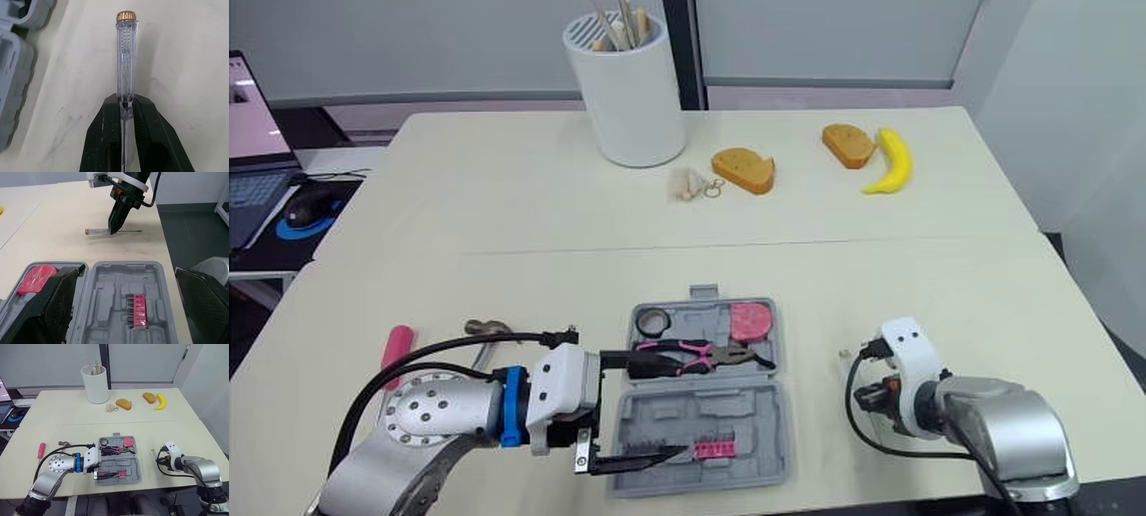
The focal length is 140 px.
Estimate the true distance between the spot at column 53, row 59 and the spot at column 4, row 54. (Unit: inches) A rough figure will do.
2 inches.

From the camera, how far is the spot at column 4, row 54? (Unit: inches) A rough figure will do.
5 inches.

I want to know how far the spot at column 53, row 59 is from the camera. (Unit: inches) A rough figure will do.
5 inches.

